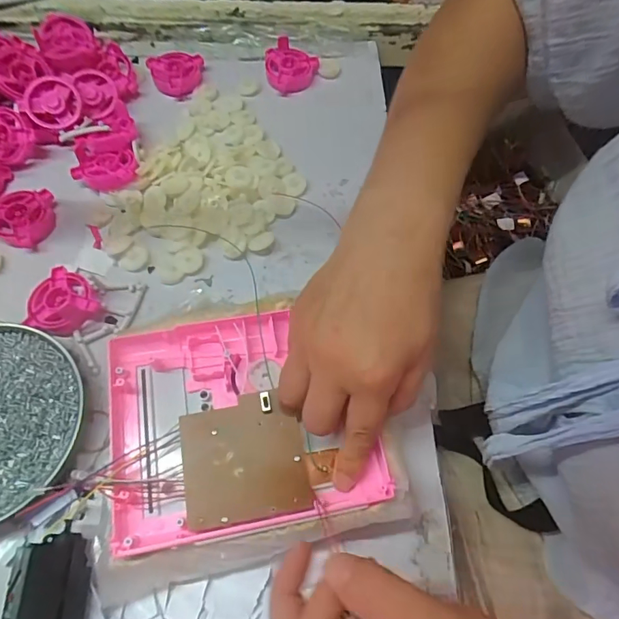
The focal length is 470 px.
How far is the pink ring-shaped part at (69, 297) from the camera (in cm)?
36.1
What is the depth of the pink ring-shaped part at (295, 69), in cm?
48.5
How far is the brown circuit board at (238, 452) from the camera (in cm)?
29.0
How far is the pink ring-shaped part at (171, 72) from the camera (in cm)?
47.8
